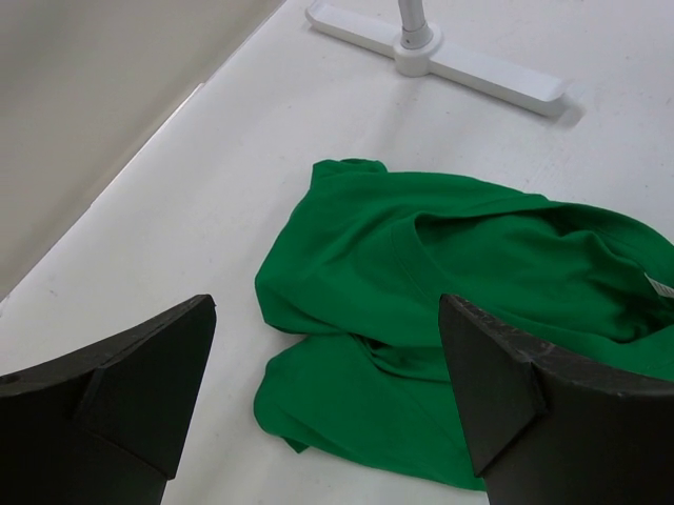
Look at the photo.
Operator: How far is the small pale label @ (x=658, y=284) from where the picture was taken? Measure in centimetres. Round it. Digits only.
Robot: 27
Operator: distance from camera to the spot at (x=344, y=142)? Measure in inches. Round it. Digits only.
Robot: 18
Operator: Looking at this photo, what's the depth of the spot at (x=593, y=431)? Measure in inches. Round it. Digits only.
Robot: 2
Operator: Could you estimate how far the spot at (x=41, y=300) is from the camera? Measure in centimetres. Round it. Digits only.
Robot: 51
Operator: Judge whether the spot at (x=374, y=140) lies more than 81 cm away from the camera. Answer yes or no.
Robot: no
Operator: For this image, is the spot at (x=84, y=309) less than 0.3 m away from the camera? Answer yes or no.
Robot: no
